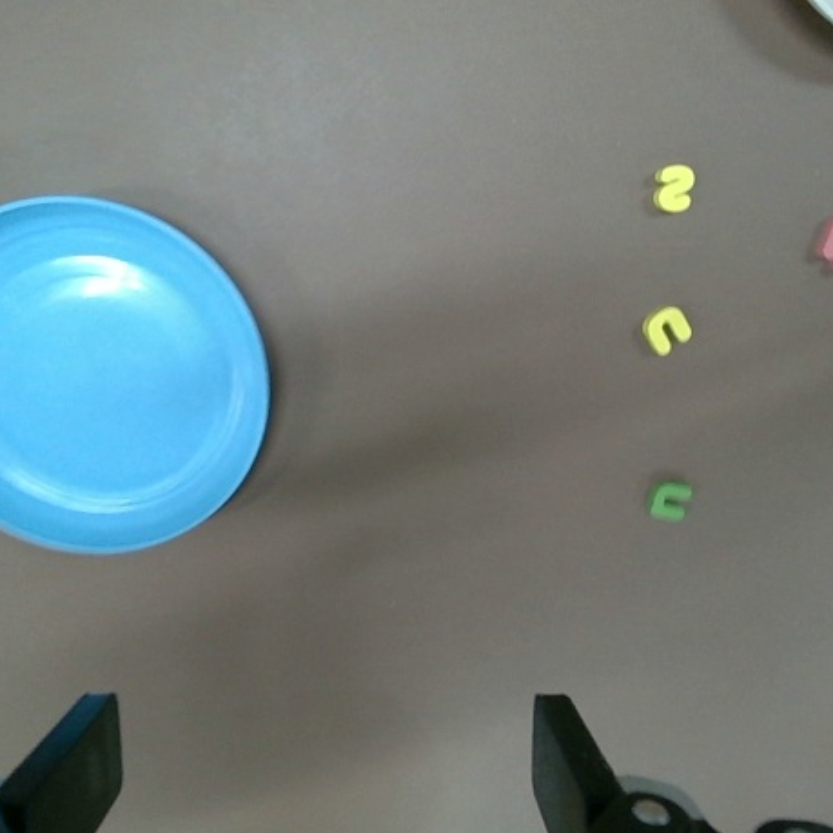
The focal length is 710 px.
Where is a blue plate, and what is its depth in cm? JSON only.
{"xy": [82, 376], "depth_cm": 39.6}
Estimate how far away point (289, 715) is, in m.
0.480
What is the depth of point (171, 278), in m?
0.382
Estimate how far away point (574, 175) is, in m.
0.392
